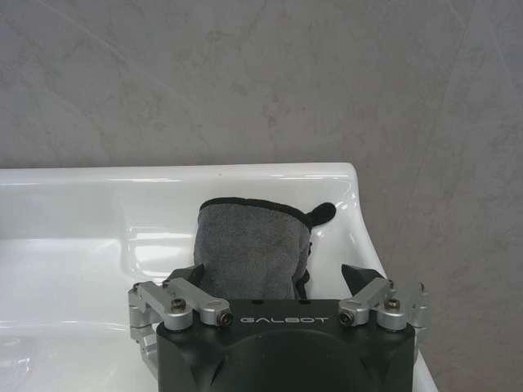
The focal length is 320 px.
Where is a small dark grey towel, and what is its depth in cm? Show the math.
Location: (253, 245)
Edge pixels: (195, 245), (309, 252)
Apparent size = sqrt((309 - 195)^2 + (252 - 245)^2) = 114 px
Actual size: about 9.1 cm
Distance from the camera = focal length * actual size / apparent size = 320 * 9.1 / 114 = 25.5 cm
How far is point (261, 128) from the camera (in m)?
0.298
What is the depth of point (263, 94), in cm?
27.9
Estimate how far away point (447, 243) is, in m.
0.405
